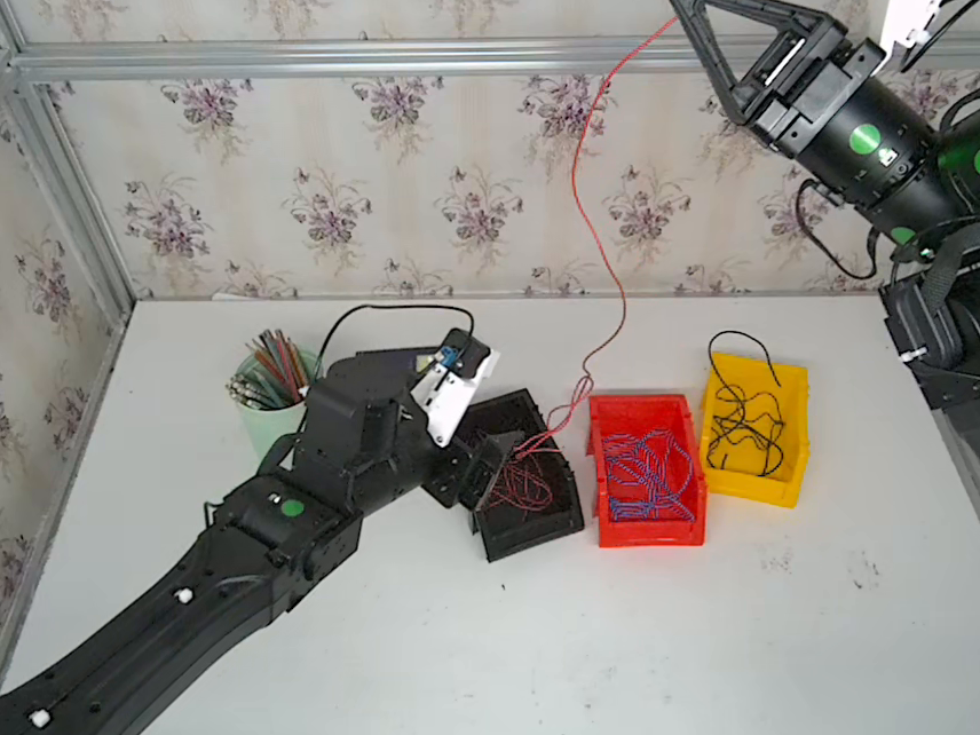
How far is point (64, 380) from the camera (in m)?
1.116
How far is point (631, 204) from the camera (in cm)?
116.9
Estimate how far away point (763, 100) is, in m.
0.442
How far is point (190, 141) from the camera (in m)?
1.079
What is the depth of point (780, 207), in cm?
117.3
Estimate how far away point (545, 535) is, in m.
0.947
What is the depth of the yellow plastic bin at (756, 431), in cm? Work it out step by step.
Physical size ≈ 18.1 cm
Edges: (756, 360), (756, 502)
Size in the image = 502 - 360 = 142 px
Focal length ≈ 840 px
Distance = focal length · physical size / size in the image = 840 · 18.1 / 142 = 107.1 cm
